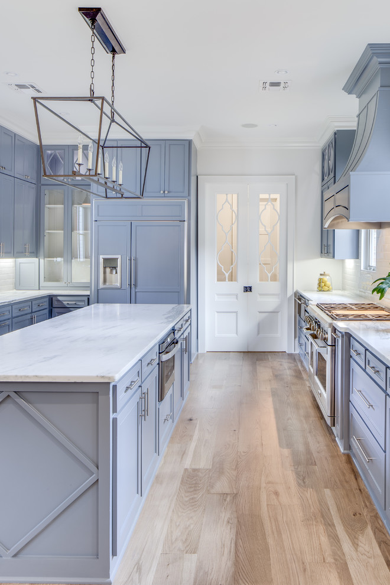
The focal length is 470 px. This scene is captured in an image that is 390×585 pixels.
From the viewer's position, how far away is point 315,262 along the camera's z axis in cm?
625

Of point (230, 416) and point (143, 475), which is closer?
point (143, 475)

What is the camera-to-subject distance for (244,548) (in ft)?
7.11

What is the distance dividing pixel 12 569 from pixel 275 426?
229cm

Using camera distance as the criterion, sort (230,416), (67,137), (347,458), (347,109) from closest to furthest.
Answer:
(347,458) < (230,416) < (347,109) < (67,137)

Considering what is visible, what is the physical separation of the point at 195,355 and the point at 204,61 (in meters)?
3.64

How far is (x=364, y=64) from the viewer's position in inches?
138

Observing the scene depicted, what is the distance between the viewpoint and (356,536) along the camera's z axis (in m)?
2.25

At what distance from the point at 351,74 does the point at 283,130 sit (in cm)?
192

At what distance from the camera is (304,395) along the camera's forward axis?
4.53 meters

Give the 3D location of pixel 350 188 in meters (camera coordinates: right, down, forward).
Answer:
(1.10, -0.74, 3.34)

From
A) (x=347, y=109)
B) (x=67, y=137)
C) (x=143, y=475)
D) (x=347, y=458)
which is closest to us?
(x=143, y=475)

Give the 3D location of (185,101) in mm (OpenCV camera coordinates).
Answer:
(-96, -1876, 4664)

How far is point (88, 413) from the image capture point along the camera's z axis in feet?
6.07

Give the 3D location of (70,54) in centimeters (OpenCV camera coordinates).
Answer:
(-94, -180, 357)

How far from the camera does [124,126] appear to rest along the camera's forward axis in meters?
5.59

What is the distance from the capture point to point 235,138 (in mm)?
6105

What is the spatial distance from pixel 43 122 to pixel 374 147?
3.80 meters

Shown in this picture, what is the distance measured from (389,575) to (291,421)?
6.18 feet

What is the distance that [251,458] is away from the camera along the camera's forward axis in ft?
10.3

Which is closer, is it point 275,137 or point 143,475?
point 143,475

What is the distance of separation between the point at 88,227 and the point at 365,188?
3.73 m

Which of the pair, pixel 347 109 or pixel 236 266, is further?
pixel 236 266
